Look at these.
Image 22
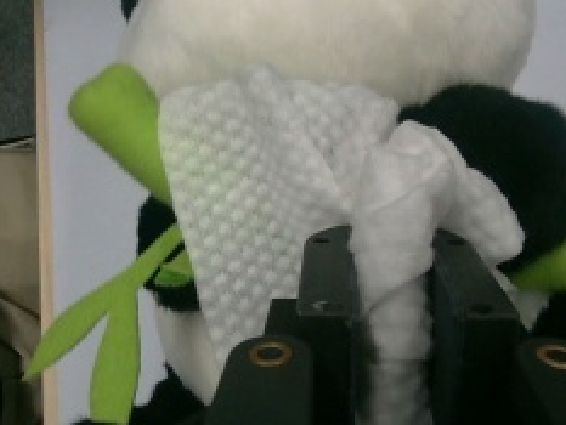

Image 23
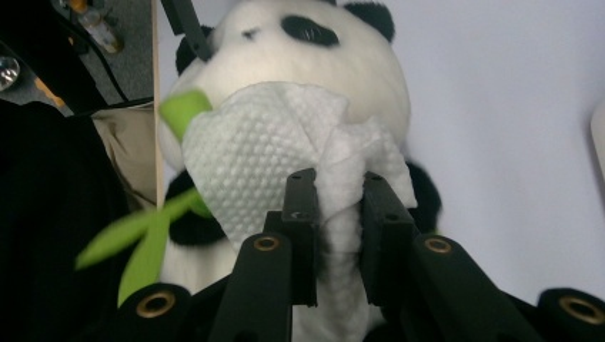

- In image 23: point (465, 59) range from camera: 0.271 meters
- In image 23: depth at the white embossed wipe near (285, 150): 0.111 meters
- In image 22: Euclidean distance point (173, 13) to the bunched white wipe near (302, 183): 0.067 meters
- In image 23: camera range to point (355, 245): 0.088 meters
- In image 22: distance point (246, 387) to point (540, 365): 0.036 meters
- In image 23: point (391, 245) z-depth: 0.074 meters
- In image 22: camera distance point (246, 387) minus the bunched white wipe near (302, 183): -0.044 meters
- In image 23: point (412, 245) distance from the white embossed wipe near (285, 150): 0.057 meters
